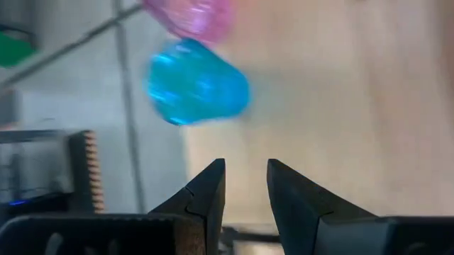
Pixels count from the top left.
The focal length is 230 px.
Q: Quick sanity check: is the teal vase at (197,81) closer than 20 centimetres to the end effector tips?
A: Yes.
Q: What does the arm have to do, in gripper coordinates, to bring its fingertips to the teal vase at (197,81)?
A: Left 3.4 centimetres, up 3.0 centimetres and forward 7.8 centimetres.
